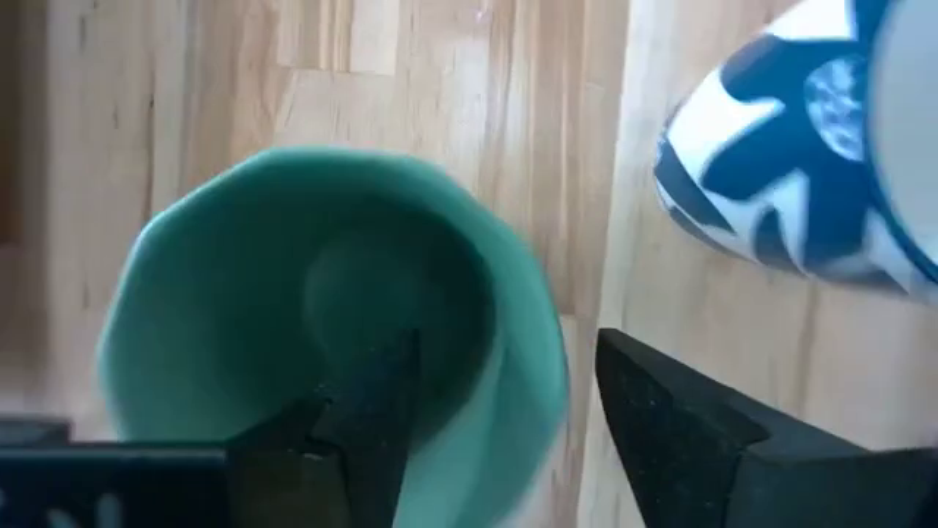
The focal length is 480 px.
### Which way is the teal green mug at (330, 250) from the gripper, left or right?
left

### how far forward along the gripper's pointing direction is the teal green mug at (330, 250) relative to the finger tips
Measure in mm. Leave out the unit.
64

